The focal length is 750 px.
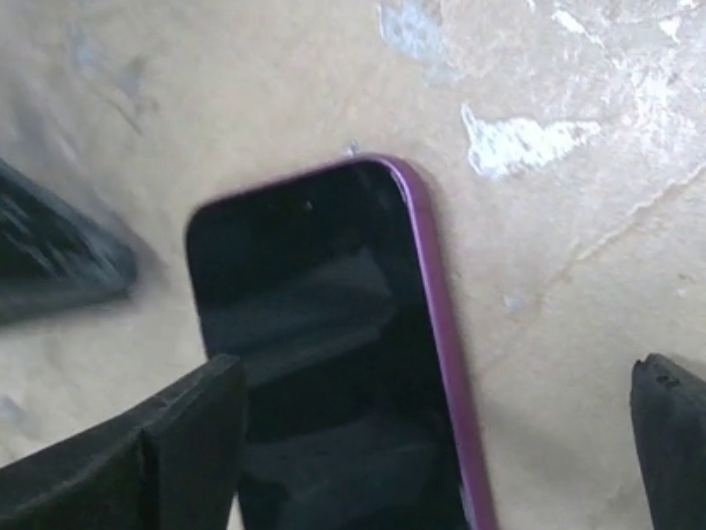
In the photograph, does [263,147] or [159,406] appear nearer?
[159,406]

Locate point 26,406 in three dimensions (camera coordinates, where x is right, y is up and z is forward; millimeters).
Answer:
(-108, -48, 264)

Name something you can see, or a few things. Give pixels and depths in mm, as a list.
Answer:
- phone (332, 370): 179 mm

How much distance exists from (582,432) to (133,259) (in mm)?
139

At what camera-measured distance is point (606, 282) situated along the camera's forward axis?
0.15m

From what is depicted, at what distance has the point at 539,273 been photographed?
157mm

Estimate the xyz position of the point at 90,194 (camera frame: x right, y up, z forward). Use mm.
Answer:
(-78, 21, 238)

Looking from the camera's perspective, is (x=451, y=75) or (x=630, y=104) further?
(x=451, y=75)

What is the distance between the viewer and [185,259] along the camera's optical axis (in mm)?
217

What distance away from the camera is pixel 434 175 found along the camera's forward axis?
171mm

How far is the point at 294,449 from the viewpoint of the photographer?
0.19m

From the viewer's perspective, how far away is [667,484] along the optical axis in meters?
0.12

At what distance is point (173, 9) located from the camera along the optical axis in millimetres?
213

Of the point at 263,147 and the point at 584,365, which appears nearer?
the point at 584,365

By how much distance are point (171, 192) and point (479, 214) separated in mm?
95

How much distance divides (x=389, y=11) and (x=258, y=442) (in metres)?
0.11

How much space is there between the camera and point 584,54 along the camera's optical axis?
149mm

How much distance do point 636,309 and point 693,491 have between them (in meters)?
0.05
